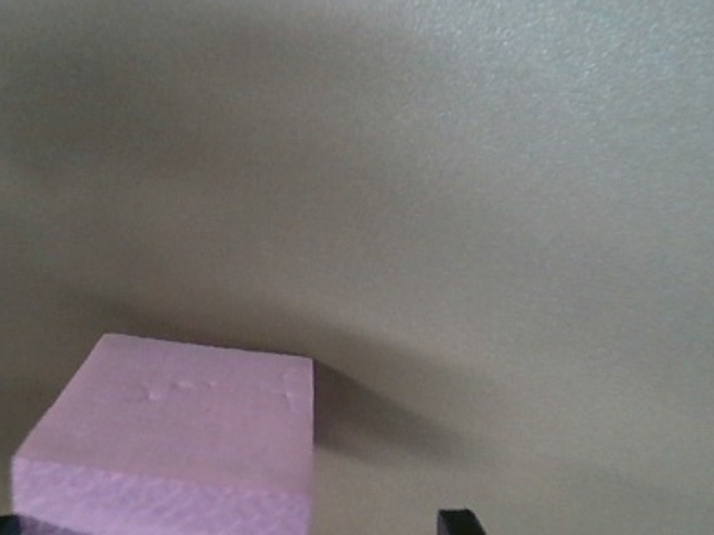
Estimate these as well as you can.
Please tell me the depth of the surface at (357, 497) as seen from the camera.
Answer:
0.203 m
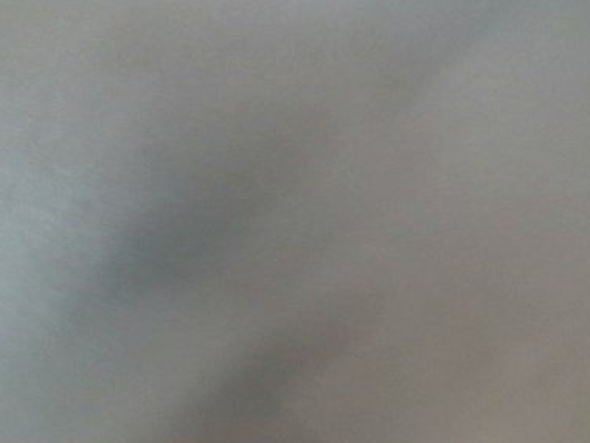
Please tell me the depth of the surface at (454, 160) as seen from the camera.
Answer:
0.289 m
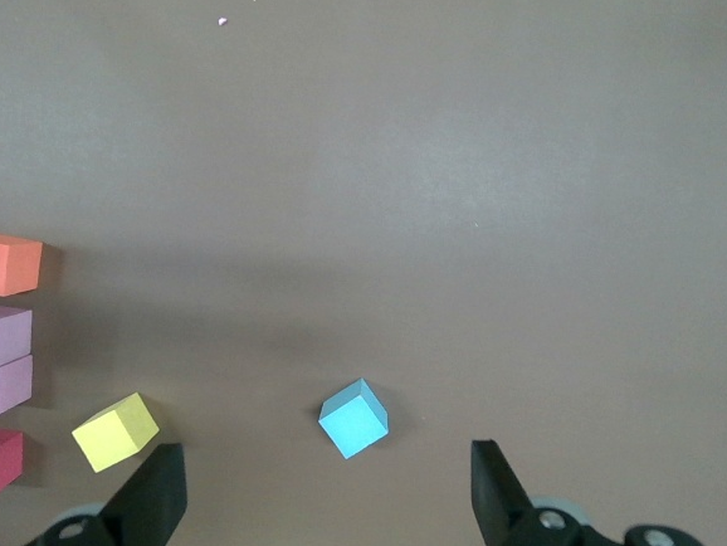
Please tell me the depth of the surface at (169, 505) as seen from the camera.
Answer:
0.137 m
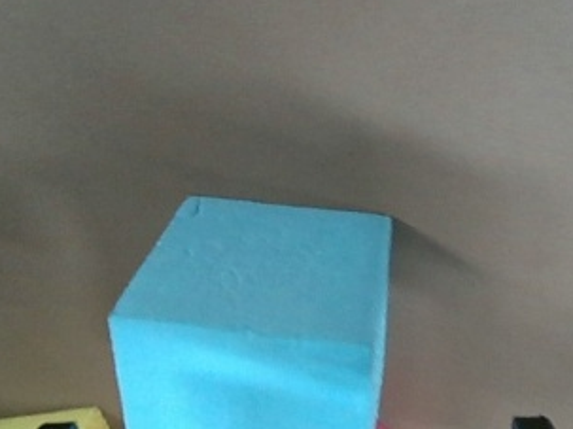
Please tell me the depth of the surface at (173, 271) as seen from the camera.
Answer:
0.190 m
